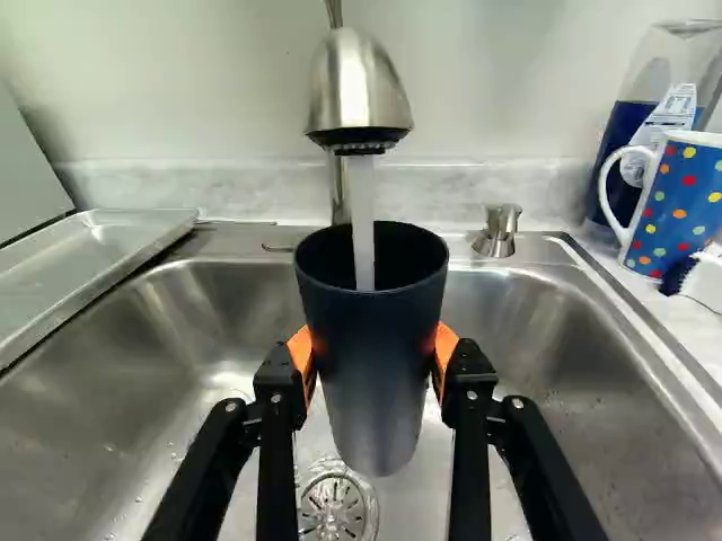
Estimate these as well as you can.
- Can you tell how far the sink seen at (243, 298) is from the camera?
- The camera is 38.1cm from the sink seen at (243, 298).
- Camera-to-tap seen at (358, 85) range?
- Its depth is about 10.8cm.
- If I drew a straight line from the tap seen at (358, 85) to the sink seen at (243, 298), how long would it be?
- Estimated: 34.1cm.
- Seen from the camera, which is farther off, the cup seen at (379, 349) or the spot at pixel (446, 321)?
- Farther: the spot at pixel (446, 321)
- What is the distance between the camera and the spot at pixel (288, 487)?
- Approximately 8.8cm.
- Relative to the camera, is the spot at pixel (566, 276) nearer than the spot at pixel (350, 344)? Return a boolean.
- false
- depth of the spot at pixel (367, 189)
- That's 12.7cm.
